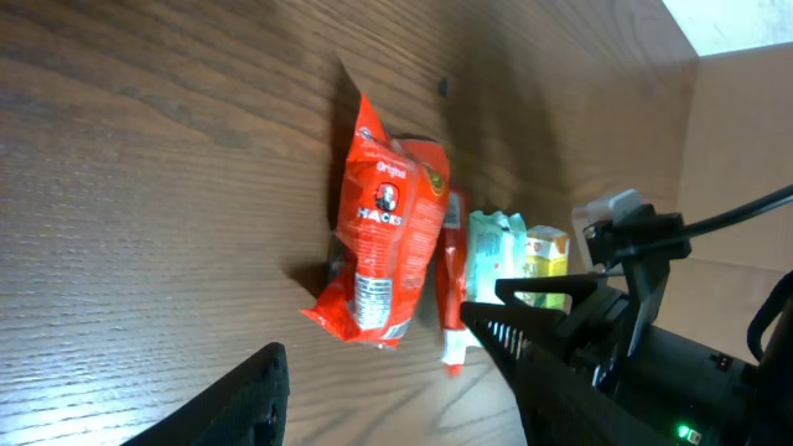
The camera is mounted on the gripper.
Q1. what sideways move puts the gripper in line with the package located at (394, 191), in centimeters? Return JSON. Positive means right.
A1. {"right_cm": -0.2}

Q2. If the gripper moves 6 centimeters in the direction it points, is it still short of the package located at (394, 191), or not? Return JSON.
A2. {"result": true}

